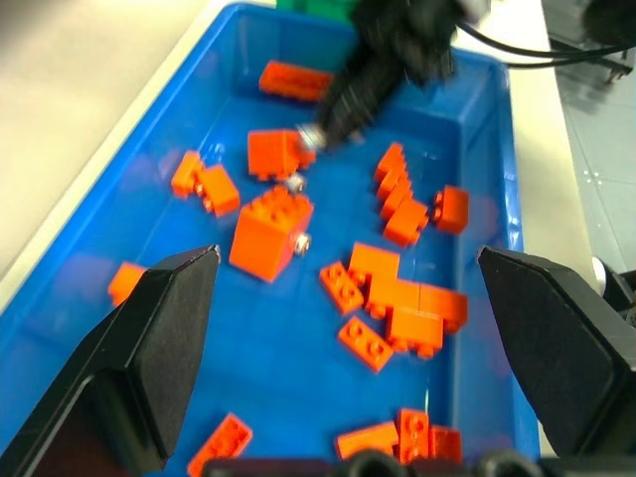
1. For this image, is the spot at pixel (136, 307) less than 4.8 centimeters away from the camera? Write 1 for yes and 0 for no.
0
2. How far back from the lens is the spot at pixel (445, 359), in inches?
8.5 inches.
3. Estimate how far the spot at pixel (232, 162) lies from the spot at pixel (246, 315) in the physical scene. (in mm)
116 millimeters.
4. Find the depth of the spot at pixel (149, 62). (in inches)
13.1 inches.
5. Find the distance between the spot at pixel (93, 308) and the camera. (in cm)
19.8 centimeters.
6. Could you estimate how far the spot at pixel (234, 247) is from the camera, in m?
0.219 meters.
